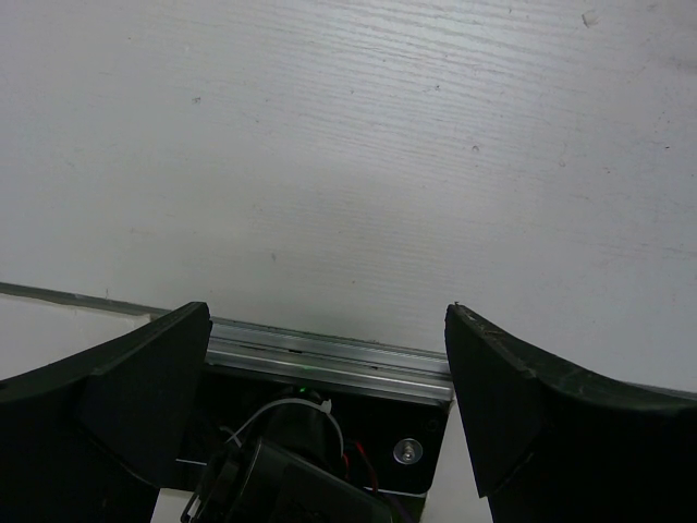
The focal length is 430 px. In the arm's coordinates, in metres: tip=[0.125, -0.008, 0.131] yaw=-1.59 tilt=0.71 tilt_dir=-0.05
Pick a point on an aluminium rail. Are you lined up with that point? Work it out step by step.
Aluminium rail: pixel (327, 354)
Where the gripper would land if lowered vertically: (328, 257)
Gap right in the picture ≈ -0.001 m
Gap up in the picture ≈ -0.065 m
Picture right, in the arm's axes = (cos(yaw), sin(yaw)) = (cos(-1.59), sin(-1.59)) = (-0.019, -1.000)
Picture up, in the arm's axes = (-sin(yaw), cos(yaw)) = (1.000, -0.019)
Move = gap right · picture right + gap up · picture up = -0.001 · (-0.019, -1.000) + (-0.065) · (1.000, -0.019) = (-0.065, 0.002) m
Target = tip + move = (0.125, -0.008) + (-0.065, 0.002) = (0.060, -0.006) m
Distance to move = √((-0.065)² + 0.002²) = 0.065 m
Lined up (within 0.02 m)? 0.065 ≥ 0.02, so no
